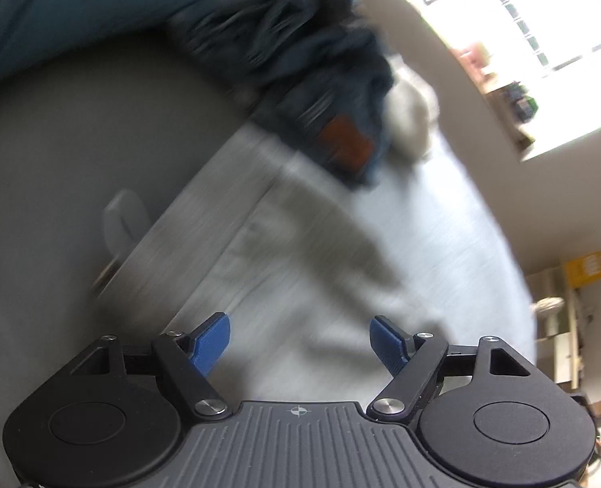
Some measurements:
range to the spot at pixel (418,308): 39.2 cm
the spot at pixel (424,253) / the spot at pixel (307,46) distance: 34.0 cm
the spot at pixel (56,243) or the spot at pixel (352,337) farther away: the spot at pixel (352,337)
